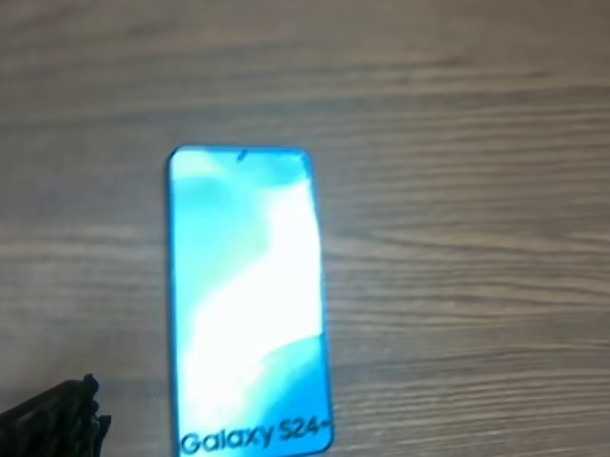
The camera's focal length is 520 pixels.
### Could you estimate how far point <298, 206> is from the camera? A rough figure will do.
28 centimetres

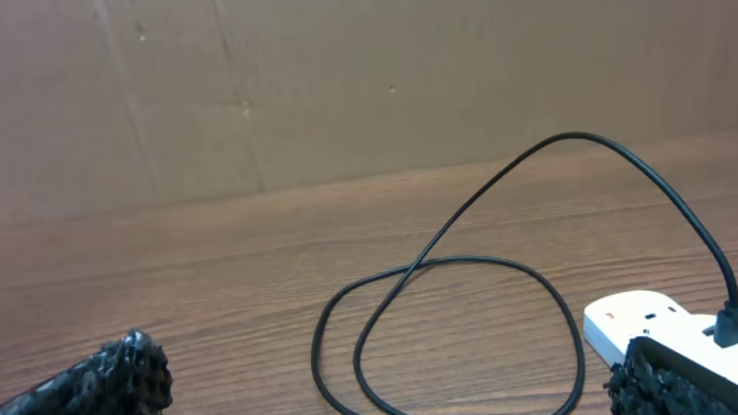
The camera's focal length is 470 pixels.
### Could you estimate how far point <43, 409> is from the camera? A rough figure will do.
7 centimetres

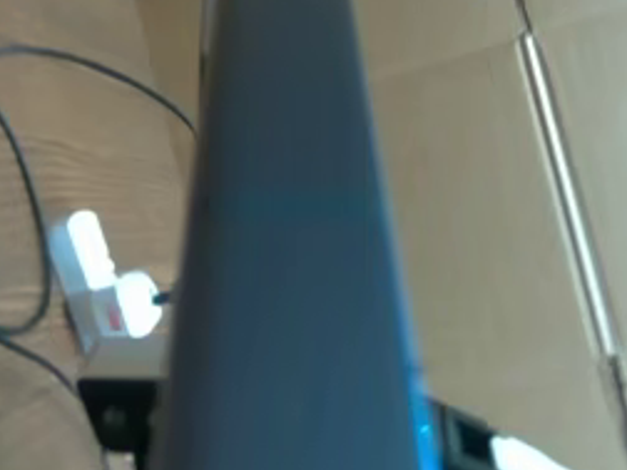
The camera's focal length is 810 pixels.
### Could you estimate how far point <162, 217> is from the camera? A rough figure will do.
91 centimetres

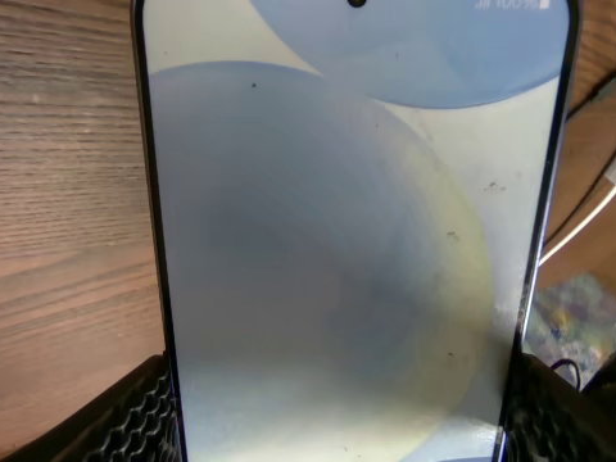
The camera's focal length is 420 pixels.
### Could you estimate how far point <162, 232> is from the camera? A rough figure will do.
8 centimetres

